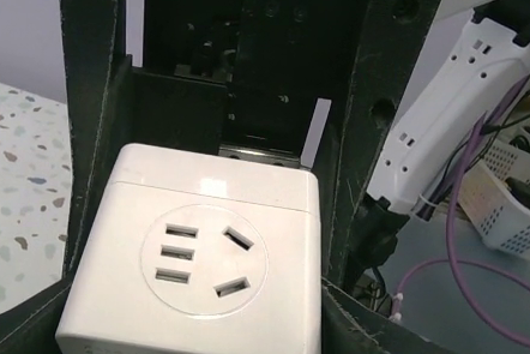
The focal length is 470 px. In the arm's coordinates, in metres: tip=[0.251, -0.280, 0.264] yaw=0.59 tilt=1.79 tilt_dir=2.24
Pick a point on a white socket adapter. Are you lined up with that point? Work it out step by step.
White socket adapter: at (194, 297)
Spot straight below the gripper: (194, 279)
Gap right in the picture ≈ -0.006 m
Gap up in the picture ≈ -0.032 m
Picture right, in the arm's axes = (cos(yaw), sin(yaw)) = (cos(0.59), sin(0.59)) = (0.831, 0.556)
Picture up, in the arm's axes = (-sin(yaw), cos(yaw)) = (-0.556, 0.831)
Move = gap right · picture right + gap up · picture up = -0.006 · (0.831, 0.556) + (-0.032) · (-0.556, 0.831) = (0.013, -0.030) m
New position = tip + move = (0.251, -0.280) + (0.013, -0.030) = (0.264, -0.310) m
Length of the move = √(0.013² + (-0.030)²) = 0.033 m
Lined up (within 0.02 m)? 0.033 ≥ 0.02, so no
